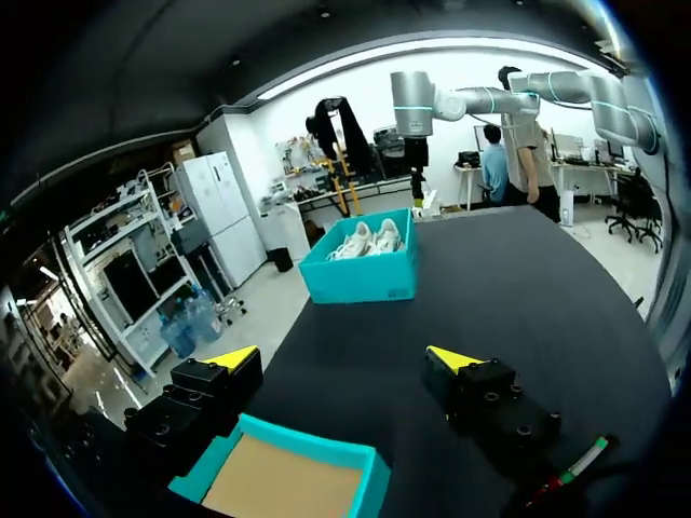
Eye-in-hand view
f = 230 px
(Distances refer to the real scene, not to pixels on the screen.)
1. Estimate the distance that separates pixel (173, 292) and pixel (200, 289). No need to be exact.
Estimated: 0.4 m.
2. For pixel (186, 351) and pixel (200, 289), whose distance to the camera is larger?
I'd go with pixel (200, 289).
3. What depth would a depth sensor at the camera report for pixel (175, 151)? No need to be exact.
Depth: 2.1 m.
4. Checking: how far is pixel (397, 200) from my camera right now? No need to be exact.
3.2 m or so.
5. Could you figure out which of pixel (436, 179) and pixel (173, 292) is farther away?
That's pixel (436, 179).
